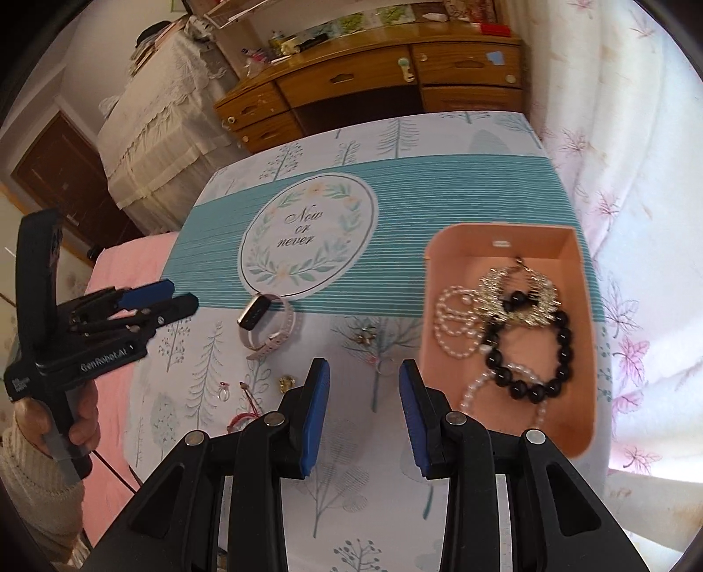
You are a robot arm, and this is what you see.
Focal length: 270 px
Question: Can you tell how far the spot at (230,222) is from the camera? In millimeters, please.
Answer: 401 millimetres

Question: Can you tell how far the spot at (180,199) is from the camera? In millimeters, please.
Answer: 1292 millimetres

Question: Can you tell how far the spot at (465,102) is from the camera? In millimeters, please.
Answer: 660 millimetres

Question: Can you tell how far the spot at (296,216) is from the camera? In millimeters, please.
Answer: 347 millimetres

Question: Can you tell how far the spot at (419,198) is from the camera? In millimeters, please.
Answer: 293 millimetres

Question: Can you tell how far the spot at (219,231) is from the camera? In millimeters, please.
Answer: 403 millimetres

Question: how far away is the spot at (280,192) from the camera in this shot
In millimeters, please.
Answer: 386 millimetres

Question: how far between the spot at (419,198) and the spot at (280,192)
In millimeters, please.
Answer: 223 millimetres

